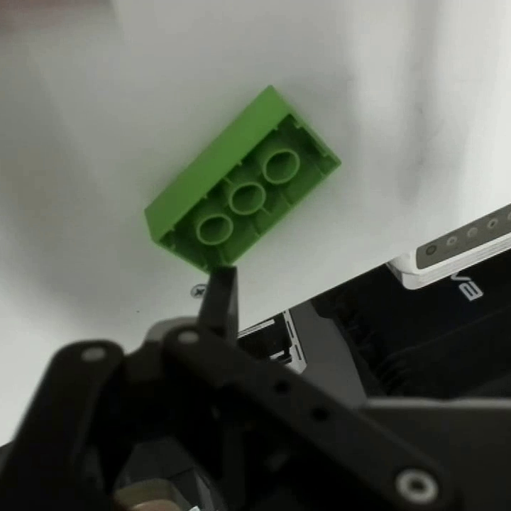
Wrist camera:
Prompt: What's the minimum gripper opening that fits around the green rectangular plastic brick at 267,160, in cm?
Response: 3.7 cm.

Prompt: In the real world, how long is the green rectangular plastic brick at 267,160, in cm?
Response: 6.6 cm.

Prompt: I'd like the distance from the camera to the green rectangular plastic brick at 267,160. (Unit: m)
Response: 0.177 m.

